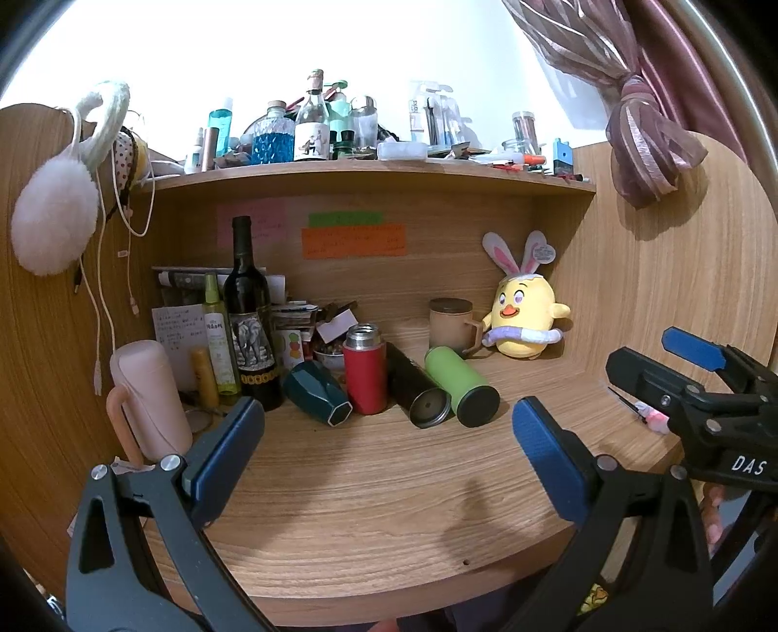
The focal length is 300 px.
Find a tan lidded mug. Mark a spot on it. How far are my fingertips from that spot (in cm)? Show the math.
Where the fingertips would meet: pixel (388, 394), depth ≈ 13.1 cm
Tan lidded mug: pixel (452, 324), depth ≈ 57.2 cm
Forward = object depth − fingertip depth = 57.2 − 13.1 = 44.1 cm
Right of the fingertips ≈ 12.5 cm
Down from the fingertips ≈ -1.8 cm
Total distance = √(forward² + right² + down²) = √(44.1² + 12.5² + (-1.8)²) = 45.9 cm
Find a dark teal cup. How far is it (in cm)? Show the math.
Pixel: (317, 392)
Edges: (291, 369), (347, 419)
Size in the image = √((347 − 291)² + (419 − 369)²) = 75 px
Physical size ≈ 10.7 cm
Distance from the camera = focal length × physical size / size in the image = 300 × 10.7 / 75 = 42.8 cm
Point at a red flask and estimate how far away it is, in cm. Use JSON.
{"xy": [363, 368], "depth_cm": 40.4}
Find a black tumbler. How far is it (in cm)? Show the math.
Pixel: (416, 393)
Edges: (397, 403), (426, 373)
Size in the image = √((426 − 397)² + (403 − 373)²) = 42 px
Physical size ≈ 5.9 cm
Distance from the camera = focal length × physical size / size in the image = 300 × 5.9 / 42 = 42.1 cm
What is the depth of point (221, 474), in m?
0.068
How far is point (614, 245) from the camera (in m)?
0.407
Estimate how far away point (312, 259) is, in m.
0.575
